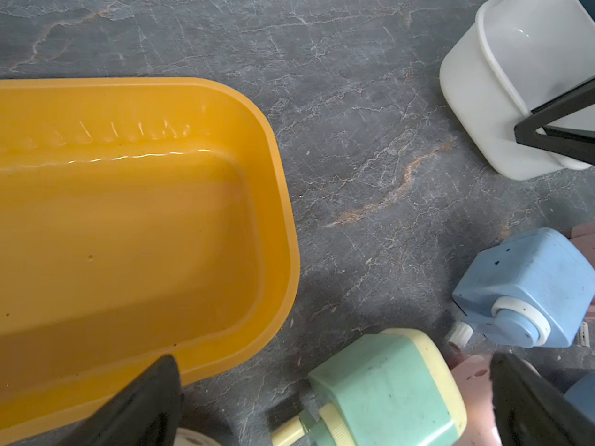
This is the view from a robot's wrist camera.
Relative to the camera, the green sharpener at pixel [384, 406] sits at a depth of 0.158 meters.
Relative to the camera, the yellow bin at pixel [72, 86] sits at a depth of 0.191 meters.
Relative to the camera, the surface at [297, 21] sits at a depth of 0.322 meters.
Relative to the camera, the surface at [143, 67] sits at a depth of 0.274 meters.
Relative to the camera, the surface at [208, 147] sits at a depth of 0.257 meters.
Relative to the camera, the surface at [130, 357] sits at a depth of 0.213 meters.
